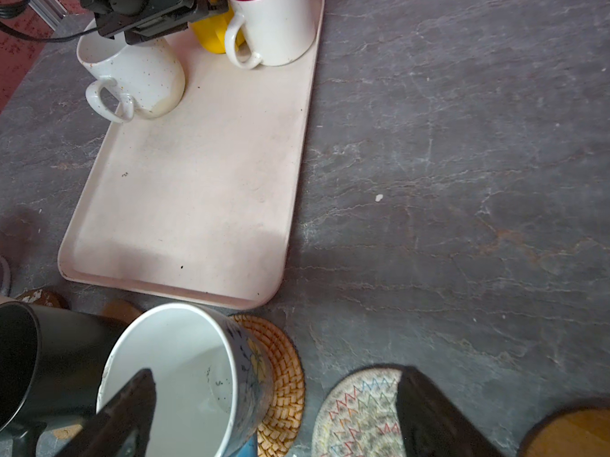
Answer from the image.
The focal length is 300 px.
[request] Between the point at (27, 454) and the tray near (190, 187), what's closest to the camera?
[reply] the point at (27, 454)
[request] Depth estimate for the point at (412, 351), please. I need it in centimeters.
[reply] 23.5 centimeters
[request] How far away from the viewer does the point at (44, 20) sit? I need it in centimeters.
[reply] 55.7 centimeters
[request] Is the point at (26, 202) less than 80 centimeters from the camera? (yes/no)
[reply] yes
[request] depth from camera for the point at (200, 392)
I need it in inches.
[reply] 9.0 inches
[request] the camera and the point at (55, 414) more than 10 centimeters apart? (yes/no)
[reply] yes
